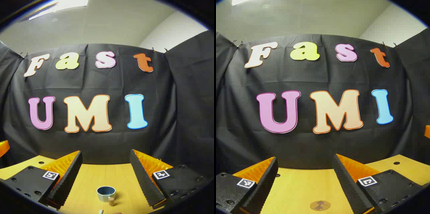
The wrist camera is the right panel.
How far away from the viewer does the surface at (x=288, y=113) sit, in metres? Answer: It's about 0.635 metres away.
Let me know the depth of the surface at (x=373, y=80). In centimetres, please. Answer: Somewhere near 78.6 centimetres.
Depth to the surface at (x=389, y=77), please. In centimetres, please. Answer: 81.4 centimetres, roughly.
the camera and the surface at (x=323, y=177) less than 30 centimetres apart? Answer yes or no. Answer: No.
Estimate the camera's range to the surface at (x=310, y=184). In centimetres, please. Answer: Its depth is about 43.0 centimetres.
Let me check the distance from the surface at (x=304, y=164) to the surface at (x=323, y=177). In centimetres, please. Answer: Just about 17.2 centimetres.
